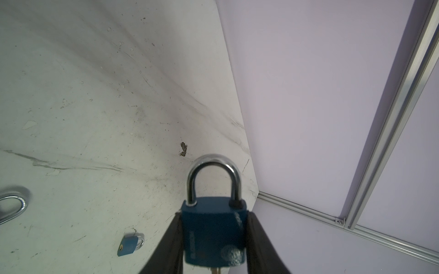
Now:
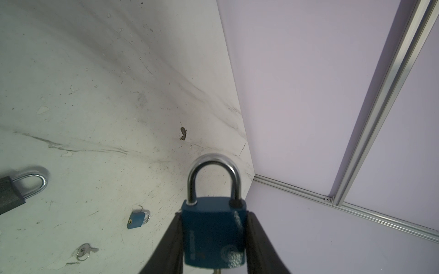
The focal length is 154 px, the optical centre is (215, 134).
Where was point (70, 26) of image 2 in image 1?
[68, 38]
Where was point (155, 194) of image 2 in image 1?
[151, 215]
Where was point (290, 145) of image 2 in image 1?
[295, 161]
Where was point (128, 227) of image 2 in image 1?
[119, 254]
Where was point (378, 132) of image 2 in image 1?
[391, 150]
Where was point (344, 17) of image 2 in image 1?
[350, 33]
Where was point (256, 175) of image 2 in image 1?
[260, 193]
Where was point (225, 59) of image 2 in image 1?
[228, 73]
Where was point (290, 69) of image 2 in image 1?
[294, 84]
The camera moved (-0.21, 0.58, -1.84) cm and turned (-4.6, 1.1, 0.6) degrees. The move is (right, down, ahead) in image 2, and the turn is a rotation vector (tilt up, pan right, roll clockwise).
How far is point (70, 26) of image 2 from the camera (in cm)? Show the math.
Match in image 1: (68, 38)
Lens distortion: small, but non-square pixels can throw off triangulation
Depth by eye: about 18.6 cm
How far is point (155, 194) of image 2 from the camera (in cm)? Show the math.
Match in image 1: (151, 215)
Lens distortion: small, but non-square pixels can throw off triangulation
Depth by eye: about 32.7 cm
